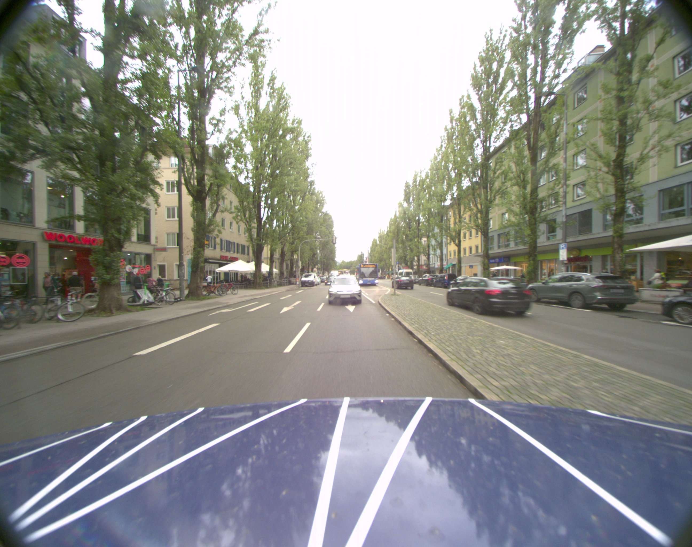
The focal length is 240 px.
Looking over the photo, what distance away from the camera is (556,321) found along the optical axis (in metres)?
8.50

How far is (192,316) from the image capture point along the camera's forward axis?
10.8 meters

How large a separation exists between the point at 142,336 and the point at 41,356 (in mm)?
1982

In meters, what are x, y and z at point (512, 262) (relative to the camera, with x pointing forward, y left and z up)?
(31.80, -21.69, 1.78)

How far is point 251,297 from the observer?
18.9 meters

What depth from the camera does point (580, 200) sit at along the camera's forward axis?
22.5m

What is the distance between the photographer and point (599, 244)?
2067 cm

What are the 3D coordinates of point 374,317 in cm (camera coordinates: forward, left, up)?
(942, -106, -159)

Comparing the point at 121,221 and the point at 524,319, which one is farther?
the point at 121,221

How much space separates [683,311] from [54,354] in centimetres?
1733

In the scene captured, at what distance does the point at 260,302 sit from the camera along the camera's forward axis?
51.7 feet

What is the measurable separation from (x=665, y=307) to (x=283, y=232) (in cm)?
3199

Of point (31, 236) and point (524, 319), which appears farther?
point (31, 236)

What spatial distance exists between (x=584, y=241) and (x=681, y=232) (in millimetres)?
5351

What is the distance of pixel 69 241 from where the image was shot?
14804 mm

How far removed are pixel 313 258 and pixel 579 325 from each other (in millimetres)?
56513

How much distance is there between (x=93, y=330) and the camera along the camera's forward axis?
7966 mm

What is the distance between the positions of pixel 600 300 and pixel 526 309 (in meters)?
5.98

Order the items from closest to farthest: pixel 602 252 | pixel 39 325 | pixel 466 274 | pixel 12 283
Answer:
1. pixel 39 325
2. pixel 12 283
3. pixel 602 252
4. pixel 466 274

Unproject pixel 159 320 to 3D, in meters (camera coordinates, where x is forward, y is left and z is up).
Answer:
(9.78, 7.57, -1.77)

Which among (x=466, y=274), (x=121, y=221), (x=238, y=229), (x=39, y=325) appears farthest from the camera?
(x=466, y=274)

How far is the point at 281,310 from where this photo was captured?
11.9 meters

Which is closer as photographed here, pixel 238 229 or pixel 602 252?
pixel 602 252
